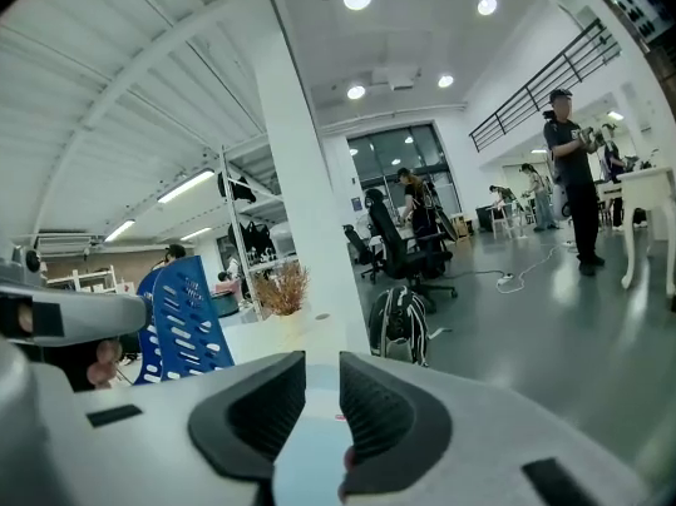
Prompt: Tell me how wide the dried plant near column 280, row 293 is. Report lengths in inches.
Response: 6.9 in.

